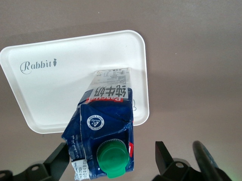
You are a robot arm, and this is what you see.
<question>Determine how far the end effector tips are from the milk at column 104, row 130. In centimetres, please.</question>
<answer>About 3 centimetres</answer>
